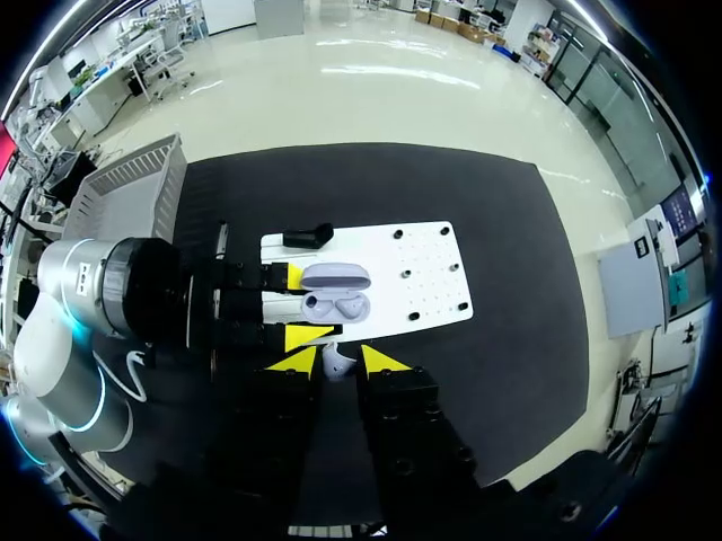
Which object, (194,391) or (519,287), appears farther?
(519,287)

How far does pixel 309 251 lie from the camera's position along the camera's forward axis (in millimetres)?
327

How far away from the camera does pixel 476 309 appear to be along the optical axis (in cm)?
32.5

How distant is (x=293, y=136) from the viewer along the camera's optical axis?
409 millimetres

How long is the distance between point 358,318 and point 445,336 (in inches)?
8.16

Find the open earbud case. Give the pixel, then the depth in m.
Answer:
(335, 308), 0.164 m

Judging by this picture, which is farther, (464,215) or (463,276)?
(464,215)

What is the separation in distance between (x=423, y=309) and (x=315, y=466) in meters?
0.271

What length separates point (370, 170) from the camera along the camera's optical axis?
391 millimetres

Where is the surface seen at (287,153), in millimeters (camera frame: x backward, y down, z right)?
(-390, -198, -109)

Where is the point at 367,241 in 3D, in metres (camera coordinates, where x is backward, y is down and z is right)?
(-0.339, -0.031, 0.028)

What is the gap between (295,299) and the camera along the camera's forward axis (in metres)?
0.305

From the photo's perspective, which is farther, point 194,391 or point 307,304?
point 194,391

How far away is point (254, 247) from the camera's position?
328 millimetres

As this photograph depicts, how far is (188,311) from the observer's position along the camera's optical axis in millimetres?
154

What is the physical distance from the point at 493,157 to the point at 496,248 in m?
0.253

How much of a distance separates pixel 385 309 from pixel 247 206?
0.854 feet

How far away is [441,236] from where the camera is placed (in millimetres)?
353
